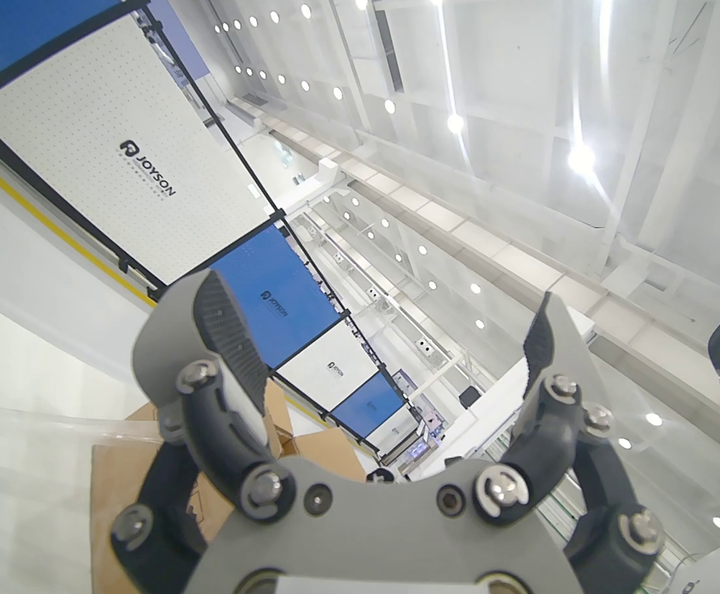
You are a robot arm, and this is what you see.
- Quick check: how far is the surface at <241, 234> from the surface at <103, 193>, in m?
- 0.88 m.
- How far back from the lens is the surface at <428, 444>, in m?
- 6.36 m.
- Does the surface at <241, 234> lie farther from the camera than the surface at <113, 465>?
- Yes.
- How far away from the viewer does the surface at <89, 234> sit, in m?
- 2.06 m.
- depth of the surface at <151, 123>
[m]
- 1.87 m.
